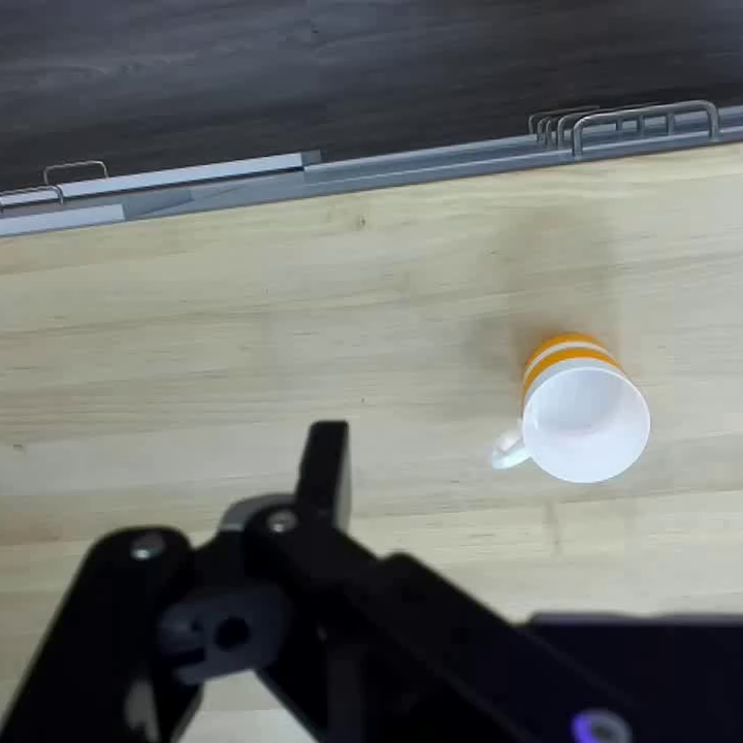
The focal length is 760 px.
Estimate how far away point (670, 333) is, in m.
0.501
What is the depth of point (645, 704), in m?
0.076
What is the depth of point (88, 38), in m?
1.281
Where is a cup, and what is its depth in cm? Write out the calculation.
Position in the image: (581, 429)
Opposite edges: (521, 394), (645, 443)
Apparent size = sqrt((645 - 521)^2 + (443 - 394)^2) = 133 px
Physical size: about 7.9 cm
Depth = focal length * physical size / apparent size = 760 * 7.9 / 133 = 45.1 cm
